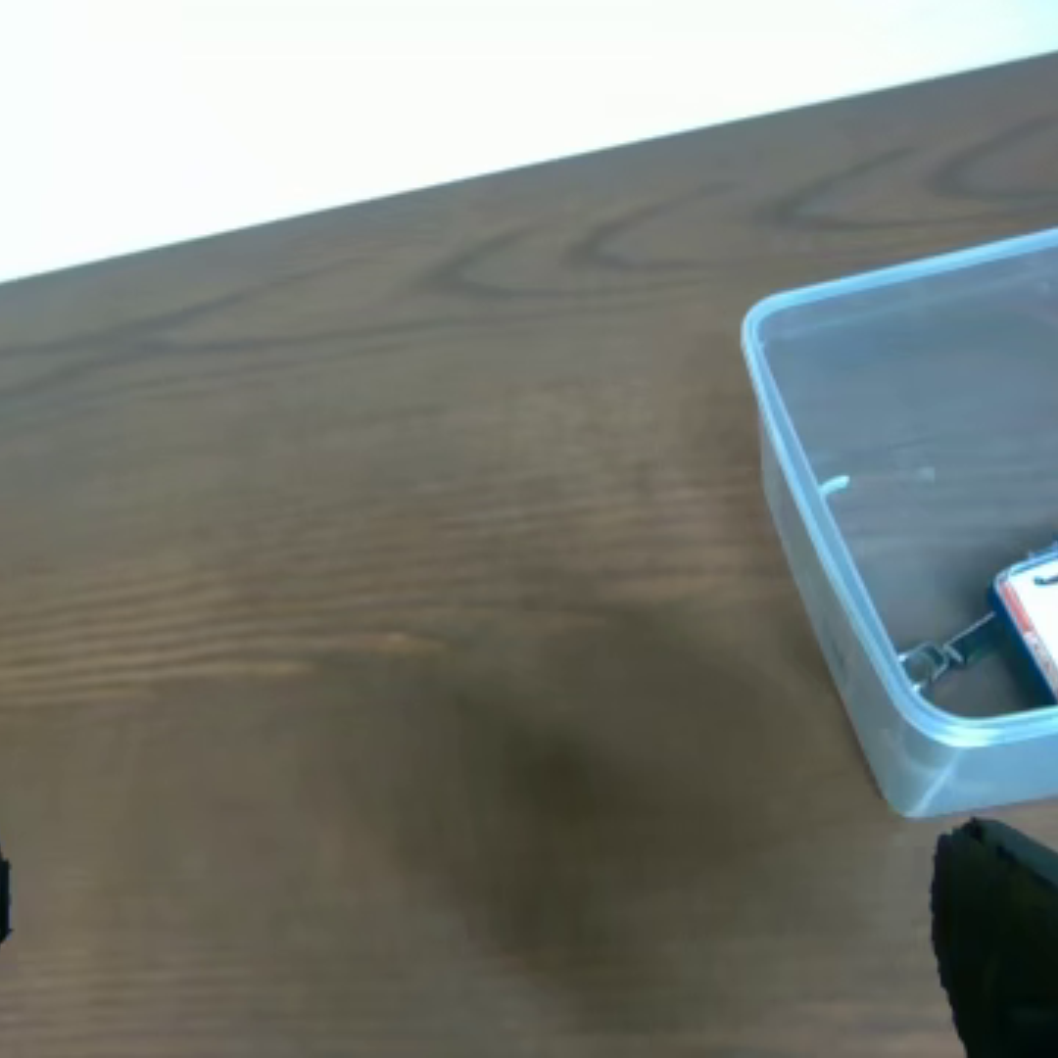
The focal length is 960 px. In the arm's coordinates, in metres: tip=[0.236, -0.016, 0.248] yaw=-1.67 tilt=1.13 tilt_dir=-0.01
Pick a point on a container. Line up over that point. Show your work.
Container: at (983, 377)
Where the gripper would land: below the picture
Gap right in the picture ≈ 0.187 m
Gap up in the picture ≈ 0.285 m
Picture right, in the arm's axes = (cos(yaw), sin(yaw)) = (cos(-1.67), sin(-1.67)) = (-0.099, -0.995)
Picture up, in the arm's axes = (-sin(yaw), cos(yaw)) = (0.995, -0.099)
Move = gap right × picture right + gap up × picture up = 0.187 × (-0.099, -0.995) + 0.285 × (0.995, -0.099) = (0.265, -0.214) m
Target = tip + move = (0.236, -0.016) + (0.265, -0.214) = (0.501, -0.230) m
Distance to move = √(0.265² + (-0.214)²) = 0.341 m
Lined up to begin with (within 0.02 m)? 0.341 ≥ 0.02, so no
